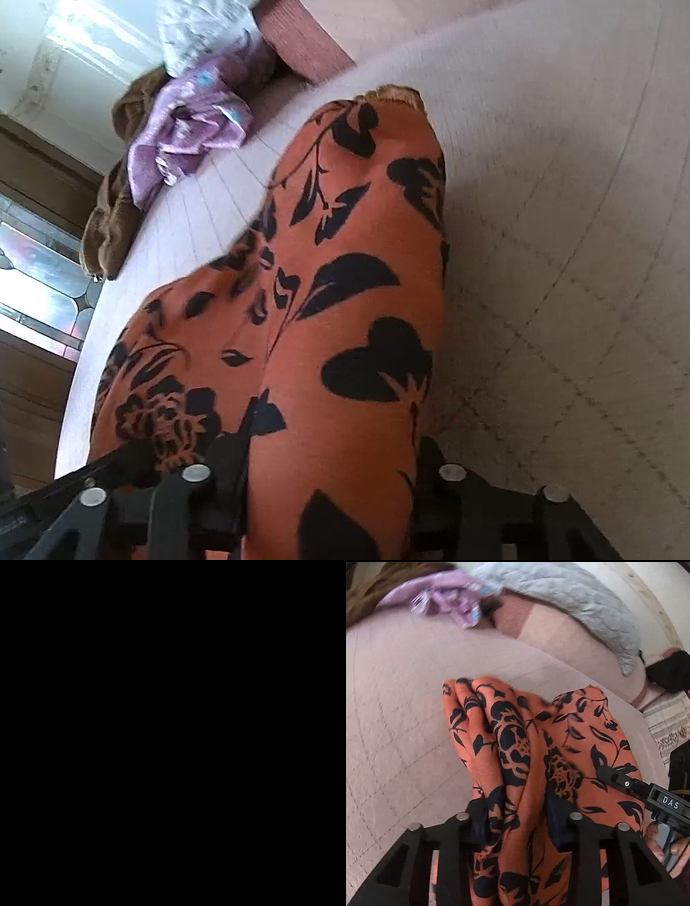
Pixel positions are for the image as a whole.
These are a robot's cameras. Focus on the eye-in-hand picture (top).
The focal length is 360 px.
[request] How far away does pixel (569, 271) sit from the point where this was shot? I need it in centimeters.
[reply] From the viewpoint of this photo, pixel (569, 271) is 12.3 cm away.
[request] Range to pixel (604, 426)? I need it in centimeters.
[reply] The distance between the lens and pixel (604, 426) is 8.8 cm.
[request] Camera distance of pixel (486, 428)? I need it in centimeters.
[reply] In camera coordinates, pixel (486, 428) has a depth of 11.3 cm.
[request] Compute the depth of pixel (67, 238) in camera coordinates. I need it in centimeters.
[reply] Pixel (67, 238) has a depth from the camera of 79.7 cm.
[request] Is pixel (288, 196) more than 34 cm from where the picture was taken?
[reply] No.
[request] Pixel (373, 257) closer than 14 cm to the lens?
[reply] Yes.
